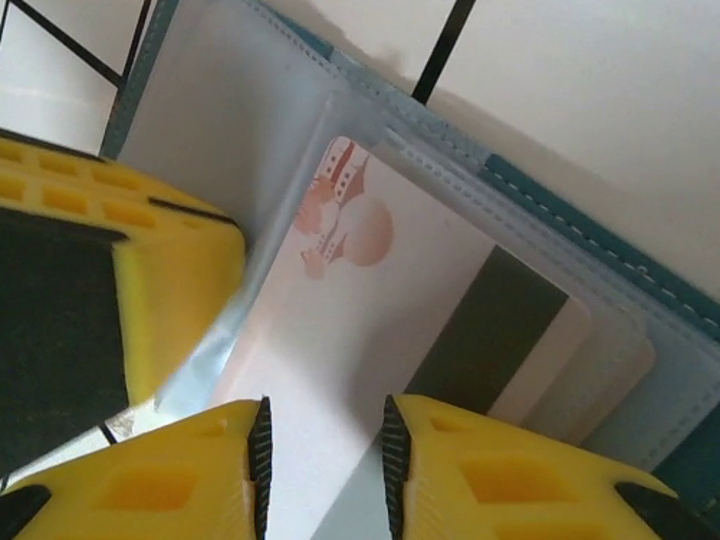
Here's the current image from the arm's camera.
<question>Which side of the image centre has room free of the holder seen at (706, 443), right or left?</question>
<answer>Left.</answer>
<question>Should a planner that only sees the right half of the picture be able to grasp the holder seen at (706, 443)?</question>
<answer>Yes.</answer>
